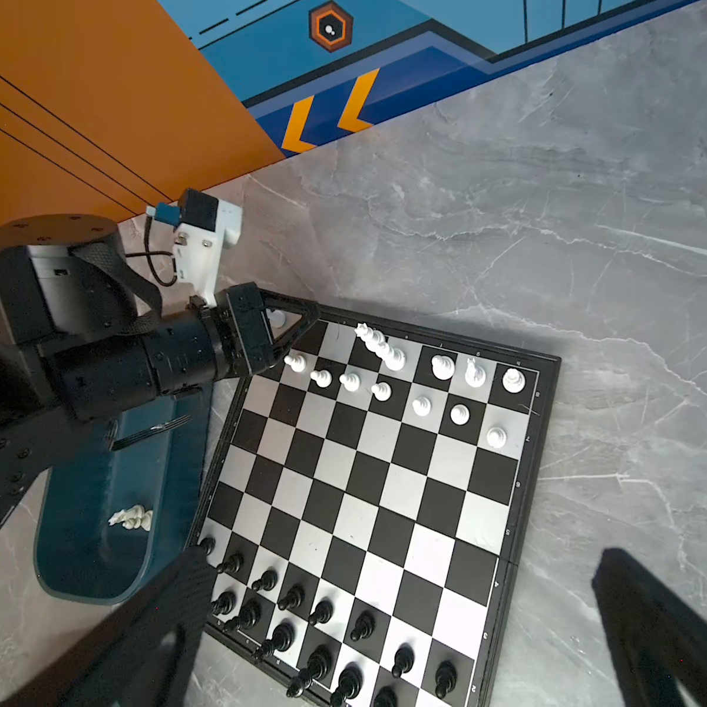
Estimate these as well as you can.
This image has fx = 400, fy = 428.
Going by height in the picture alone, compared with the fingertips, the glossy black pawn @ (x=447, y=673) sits lower.
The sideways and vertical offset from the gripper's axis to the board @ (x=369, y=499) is 1 in left and 8 in down.
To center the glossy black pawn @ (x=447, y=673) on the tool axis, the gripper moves 1 in right and 10 in down.
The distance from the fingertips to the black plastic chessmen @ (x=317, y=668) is 12 in.
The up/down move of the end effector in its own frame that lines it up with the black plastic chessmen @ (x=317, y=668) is 11 in down.
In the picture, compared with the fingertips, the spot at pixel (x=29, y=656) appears lower.
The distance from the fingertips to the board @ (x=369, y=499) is 11 in.
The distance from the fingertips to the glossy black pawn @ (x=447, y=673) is 11 in.
